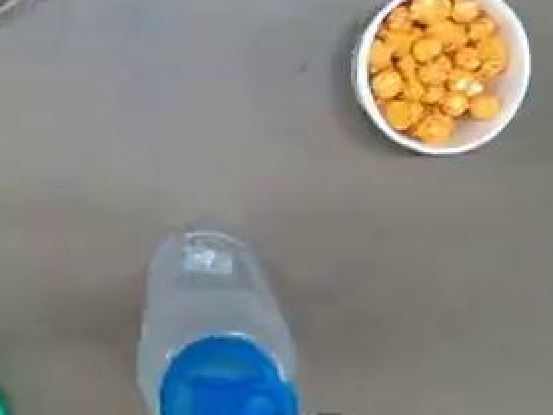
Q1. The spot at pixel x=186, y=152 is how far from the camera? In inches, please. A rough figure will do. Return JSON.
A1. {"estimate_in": 24}

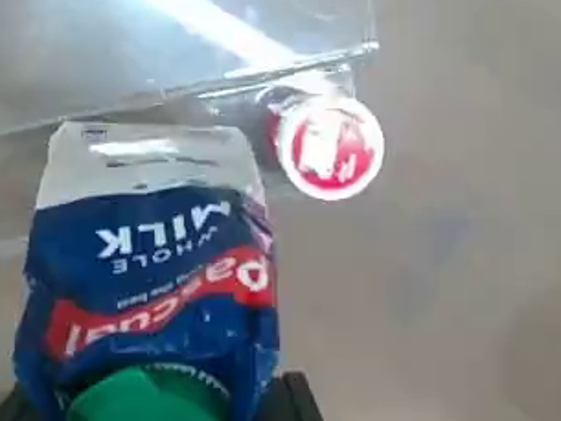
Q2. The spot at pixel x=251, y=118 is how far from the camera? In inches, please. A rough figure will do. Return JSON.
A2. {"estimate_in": 19}

